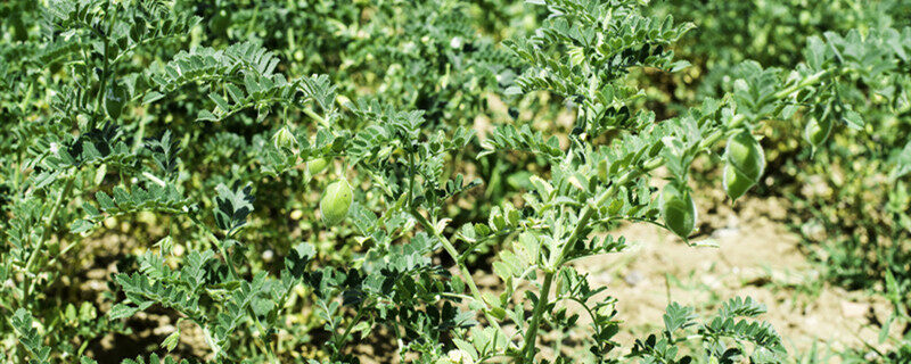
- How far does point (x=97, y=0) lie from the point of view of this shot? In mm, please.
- Somewhere near 393 millimeters.
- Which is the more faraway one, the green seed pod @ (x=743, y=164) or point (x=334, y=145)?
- Point (x=334, y=145) sits farther back.
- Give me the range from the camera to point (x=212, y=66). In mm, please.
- Roughly 387 millimeters.
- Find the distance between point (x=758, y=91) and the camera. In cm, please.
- I'd say 31.3 centimeters.
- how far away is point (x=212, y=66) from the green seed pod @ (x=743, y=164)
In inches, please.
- roughly 8.2 inches
